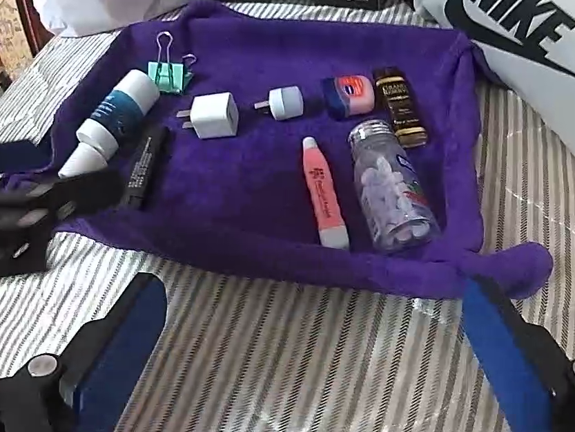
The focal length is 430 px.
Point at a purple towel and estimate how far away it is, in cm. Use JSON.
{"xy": [228, 205], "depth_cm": 28.0}
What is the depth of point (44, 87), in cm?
41.8
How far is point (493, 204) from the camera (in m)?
0.261
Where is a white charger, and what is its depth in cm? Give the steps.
Position in the image: (212, 115)
Edge pixels: (205, 95), (210, 138)
Apparent size = √((210 − 205)² + (138 − 95)²) = 43 px
Real size ≈ 3.3 cm
Distance = focal length × real size / apparent size = 430 × 3.3 / 43 = 33.0 cm
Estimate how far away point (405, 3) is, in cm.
42.2
